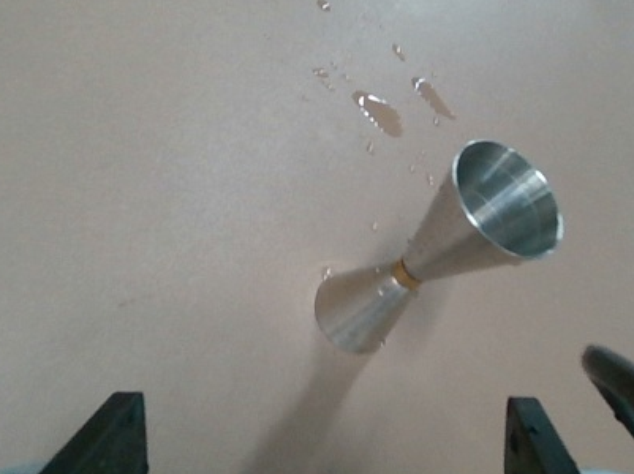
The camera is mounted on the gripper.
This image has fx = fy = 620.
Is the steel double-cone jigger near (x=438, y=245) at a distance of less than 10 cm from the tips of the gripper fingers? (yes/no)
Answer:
yes
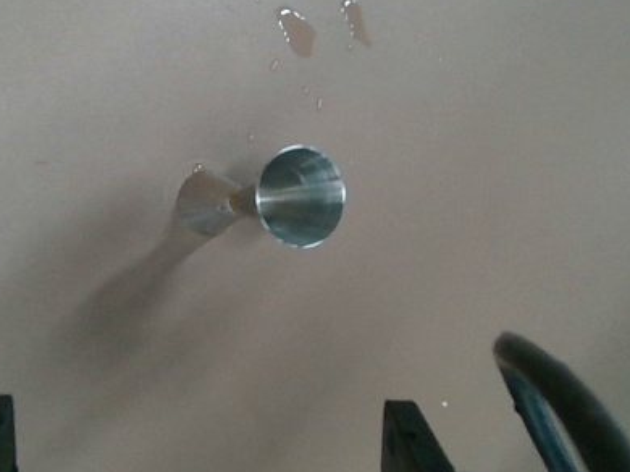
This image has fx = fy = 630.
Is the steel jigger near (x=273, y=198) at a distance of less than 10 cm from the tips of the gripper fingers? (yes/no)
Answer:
no
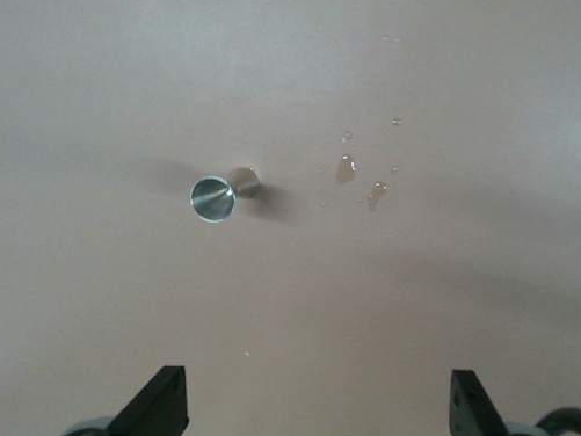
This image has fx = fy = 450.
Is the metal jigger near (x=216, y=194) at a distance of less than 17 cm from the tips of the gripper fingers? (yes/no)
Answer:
no
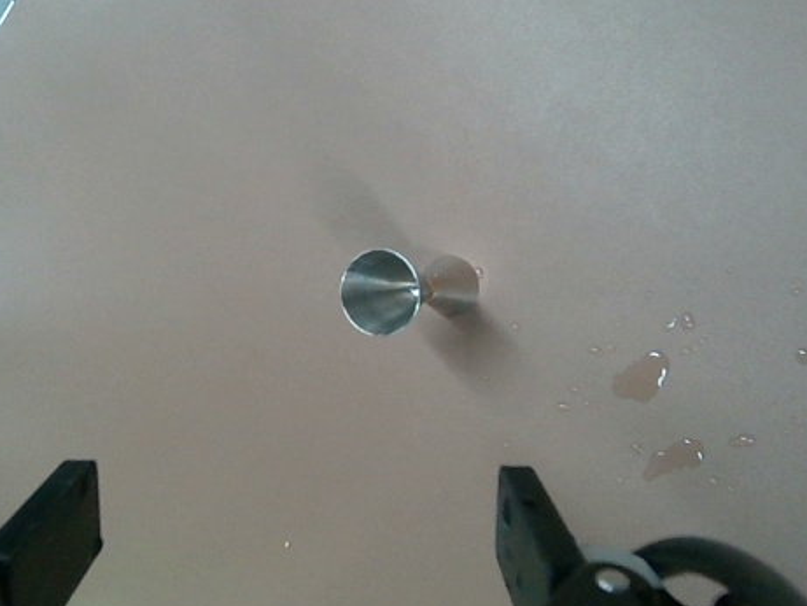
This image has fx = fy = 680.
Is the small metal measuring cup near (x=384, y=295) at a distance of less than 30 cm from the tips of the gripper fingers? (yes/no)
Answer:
yes
